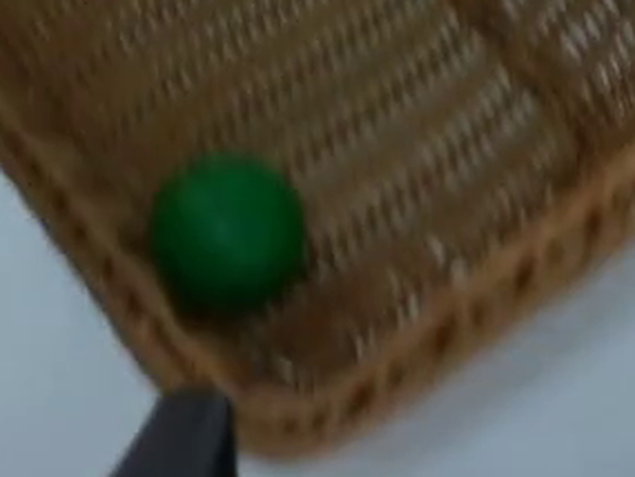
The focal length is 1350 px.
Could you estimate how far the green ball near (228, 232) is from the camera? That's 45.6 cm.
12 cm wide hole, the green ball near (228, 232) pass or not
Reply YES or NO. YES
